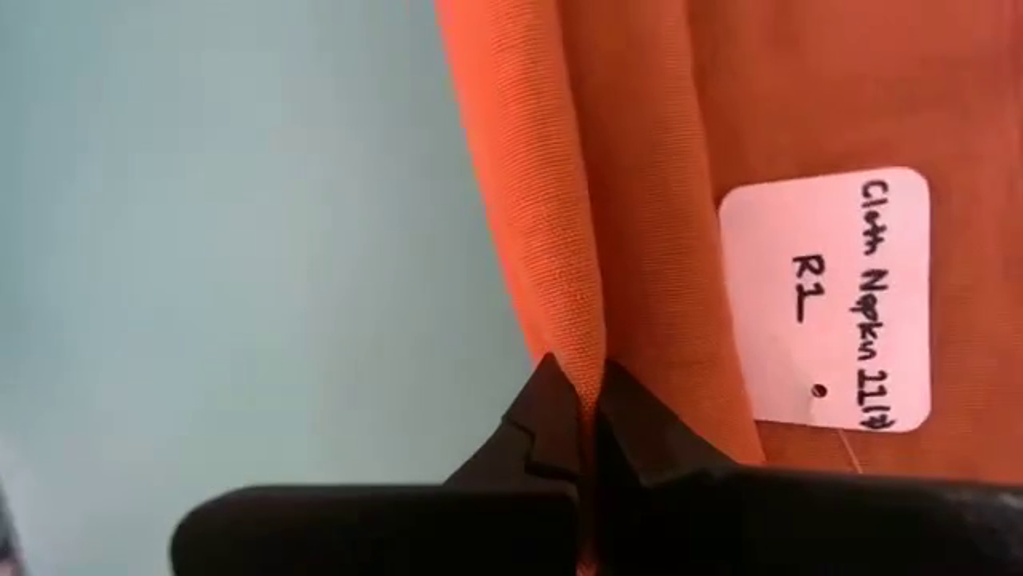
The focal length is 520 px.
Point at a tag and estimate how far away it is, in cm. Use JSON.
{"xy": [825, 234], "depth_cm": 11.2}
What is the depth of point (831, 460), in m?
0.118
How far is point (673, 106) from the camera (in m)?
0.108
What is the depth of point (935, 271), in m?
0.107
